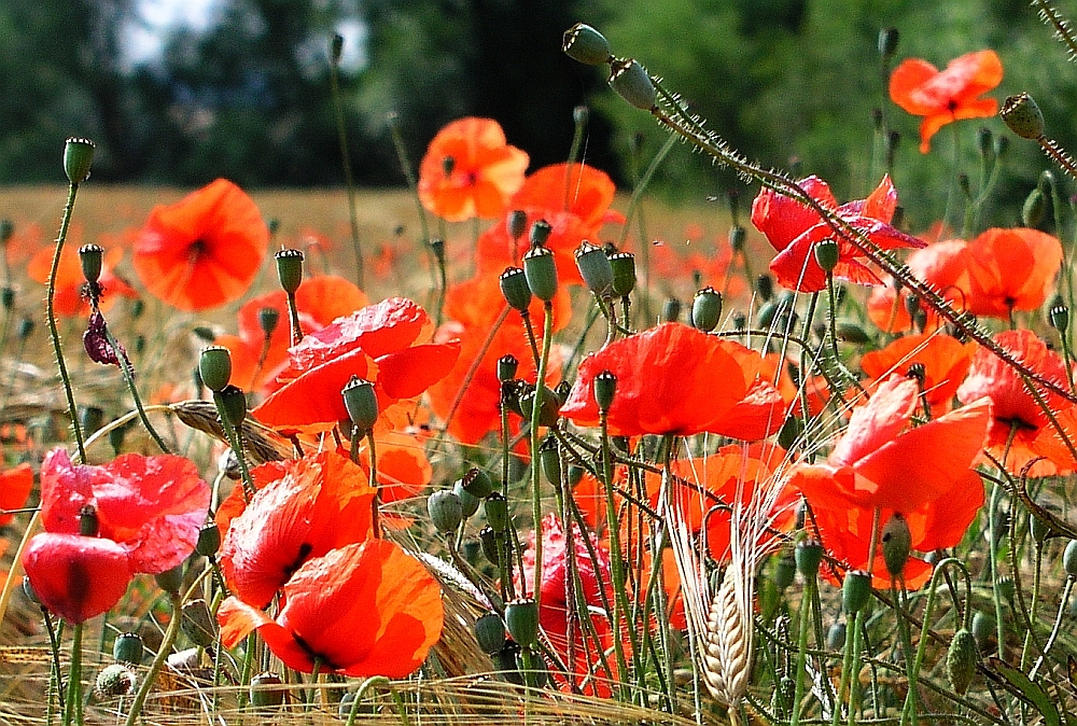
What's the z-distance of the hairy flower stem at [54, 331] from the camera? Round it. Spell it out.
Twenty-nine inches.

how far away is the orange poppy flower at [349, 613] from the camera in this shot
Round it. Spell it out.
Twenty-four inches.

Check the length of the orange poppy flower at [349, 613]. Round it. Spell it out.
Three inches.

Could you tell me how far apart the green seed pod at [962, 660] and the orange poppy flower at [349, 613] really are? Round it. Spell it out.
Eight inches.

